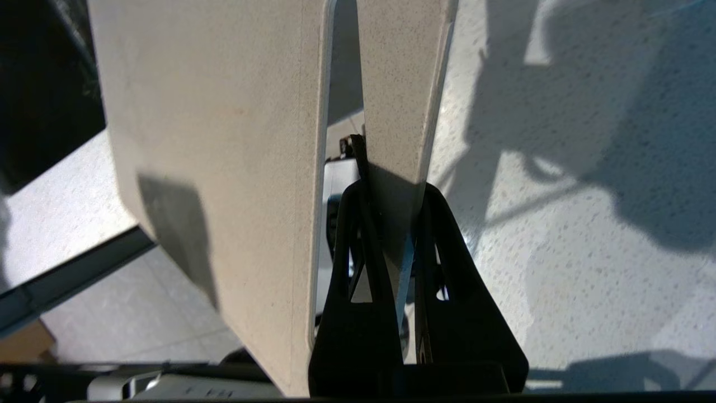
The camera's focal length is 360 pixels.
Which is the more distant of the spot at (32, 289) and the spot at (476, 125)? Use a full sentence.

Comparing how far the spot at (32, 289) and the spot at (476, 125) are from the camera, the farther is the spot at (32, 289).

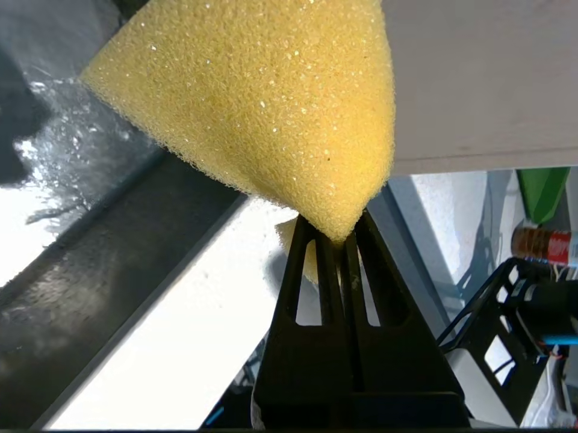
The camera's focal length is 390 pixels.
Which is the more distant of the spot at (184, 276) and the spot at (137, 263)? Use a full sentence.

Comparing how far the spot at (184, 276) and the spot at (137, 263) are from the camera, the farther is the spot at (137, 263).

